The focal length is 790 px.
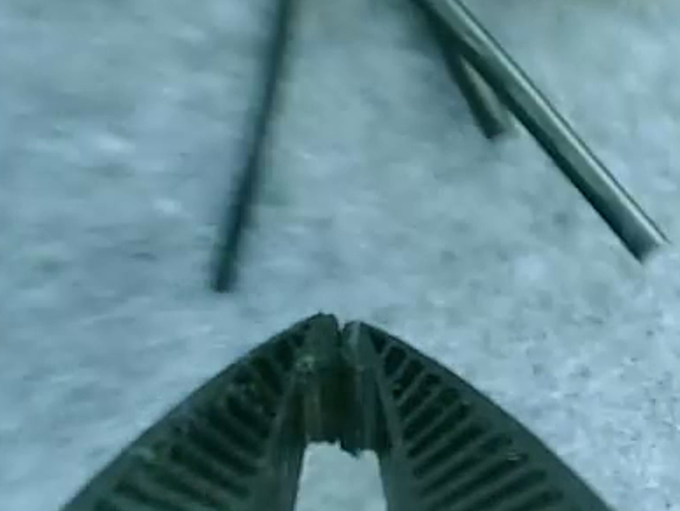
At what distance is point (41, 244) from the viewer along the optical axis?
5.77 inches

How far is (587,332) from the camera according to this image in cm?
14.6

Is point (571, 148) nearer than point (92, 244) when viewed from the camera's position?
Yes

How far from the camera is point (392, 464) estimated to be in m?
0.097

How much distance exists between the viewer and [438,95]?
140 millimetres

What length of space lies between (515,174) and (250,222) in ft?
0.161

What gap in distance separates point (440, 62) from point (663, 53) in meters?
0.041

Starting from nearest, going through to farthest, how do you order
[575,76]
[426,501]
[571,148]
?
[426,501] → [571,148] → [575,76]

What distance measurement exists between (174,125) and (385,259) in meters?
0.045

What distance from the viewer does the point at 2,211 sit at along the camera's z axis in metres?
0.146

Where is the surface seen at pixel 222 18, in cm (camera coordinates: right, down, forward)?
(-2.1, -4.2, 13.9)

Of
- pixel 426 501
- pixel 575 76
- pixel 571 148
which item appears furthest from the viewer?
pixel 575 76

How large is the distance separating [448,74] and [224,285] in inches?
2.19

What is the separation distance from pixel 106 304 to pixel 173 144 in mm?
31

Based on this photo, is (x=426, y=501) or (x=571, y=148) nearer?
(x=426, y=501)

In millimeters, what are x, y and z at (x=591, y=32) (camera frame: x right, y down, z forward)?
(45, -40, 137)

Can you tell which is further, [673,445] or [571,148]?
[673,445]

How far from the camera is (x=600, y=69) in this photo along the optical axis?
0.138 m

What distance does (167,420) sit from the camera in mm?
103

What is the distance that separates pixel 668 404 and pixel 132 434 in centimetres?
10.0

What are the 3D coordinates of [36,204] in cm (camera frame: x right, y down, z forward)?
(-5.4, -0.9, 14.6)

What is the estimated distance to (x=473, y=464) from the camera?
9.5 cm

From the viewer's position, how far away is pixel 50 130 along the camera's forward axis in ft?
0.470
